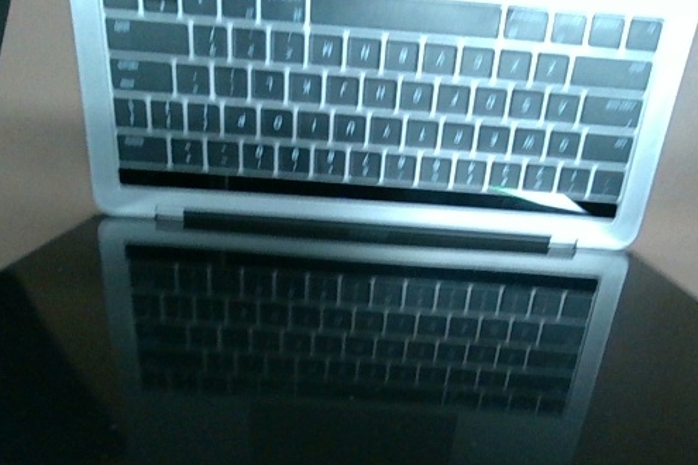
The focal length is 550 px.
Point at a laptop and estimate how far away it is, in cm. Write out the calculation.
Position in the image: (461, 88)
Opposite edges: (83, 95), (674, 95)
Size in the image = 674 - 83 = 591 px
Physical size ≈ 30.1 cm
Depth = focal length · physical size / size in the image = 550 · 30.1 / 591 = 28.0 cm
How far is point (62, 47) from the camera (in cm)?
27.3
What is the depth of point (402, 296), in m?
0.235
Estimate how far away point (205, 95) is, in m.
0.276
